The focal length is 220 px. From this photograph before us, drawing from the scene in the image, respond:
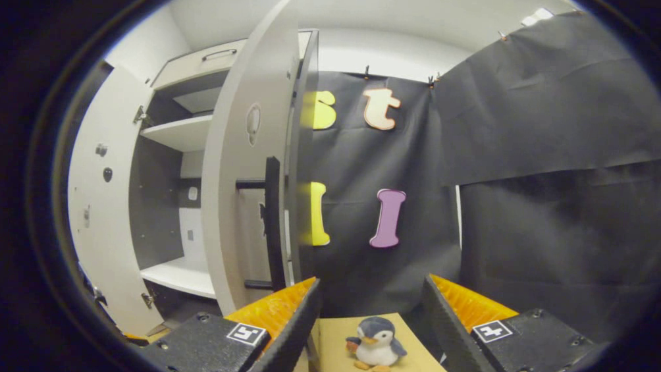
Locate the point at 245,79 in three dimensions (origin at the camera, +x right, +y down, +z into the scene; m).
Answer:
(-0.077, -0.102, 0.148)

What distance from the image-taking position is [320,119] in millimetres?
883

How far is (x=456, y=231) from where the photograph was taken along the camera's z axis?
780mm

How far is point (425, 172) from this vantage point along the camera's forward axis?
33.01 inches

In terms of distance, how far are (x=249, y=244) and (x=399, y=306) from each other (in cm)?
89.8

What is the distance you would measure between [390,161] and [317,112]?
15.95 inches

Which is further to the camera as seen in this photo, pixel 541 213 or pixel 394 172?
pixel 394 172

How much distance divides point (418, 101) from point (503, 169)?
0.59 meters

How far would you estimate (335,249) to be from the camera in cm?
80.7

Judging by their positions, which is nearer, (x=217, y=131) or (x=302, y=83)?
(x=217, y=131)

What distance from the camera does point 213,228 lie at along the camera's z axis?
126 millimetres

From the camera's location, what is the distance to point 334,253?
805 mm

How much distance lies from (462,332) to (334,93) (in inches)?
40.72

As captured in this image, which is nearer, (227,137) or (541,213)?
(227,137)

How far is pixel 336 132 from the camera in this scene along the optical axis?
0.88 m

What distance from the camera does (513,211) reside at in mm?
477

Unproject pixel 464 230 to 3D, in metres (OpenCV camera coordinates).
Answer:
(0.546, 0.205, 0.715)

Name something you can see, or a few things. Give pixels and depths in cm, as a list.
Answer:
- small toy penguin (375,344): 39.7 cm
